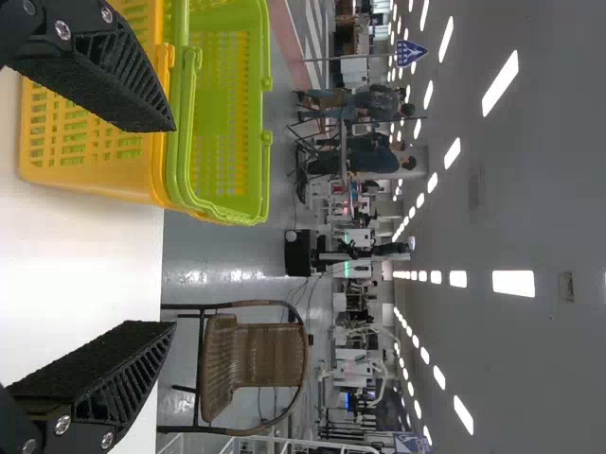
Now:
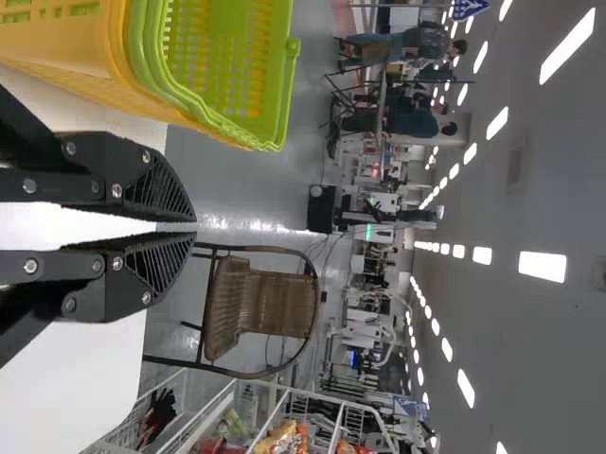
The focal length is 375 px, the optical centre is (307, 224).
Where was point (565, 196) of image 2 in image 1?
[523, 215]
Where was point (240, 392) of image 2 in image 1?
[239, 451]
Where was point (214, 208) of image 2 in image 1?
[195, 267]
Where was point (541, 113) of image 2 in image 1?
[489, 141]
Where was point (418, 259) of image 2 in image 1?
[398, 289]
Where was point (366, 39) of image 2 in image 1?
[322, 93]
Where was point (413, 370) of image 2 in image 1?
[409, 403]
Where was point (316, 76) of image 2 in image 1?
[279, 127]
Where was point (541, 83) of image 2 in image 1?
[484, 116]
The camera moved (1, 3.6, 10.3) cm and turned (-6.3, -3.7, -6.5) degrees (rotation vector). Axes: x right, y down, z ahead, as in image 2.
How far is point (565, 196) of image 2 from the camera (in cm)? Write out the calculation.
Match in image 1: (523, 215)
Lens distortion: small
Without the rotation = (523, 215) rotated by (6.3, 3.7, 6.5) degrees = (560, 200)
Disparity in x = 560 - 565 = -5 px, too small to triangulate
Estimated depth ≈ 370.5 cm
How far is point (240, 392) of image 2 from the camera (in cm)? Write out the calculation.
Match in image 1: (239, 451)
Lens distortion: small
Without the rotation = (239, 451) rotated by (6.3, 3.7, 6.5) degrees = (246, 389)
Disparity in x = 246 - 240 = 6 px, too small to triangulate
Estimated depth ≈ 301.3 cm
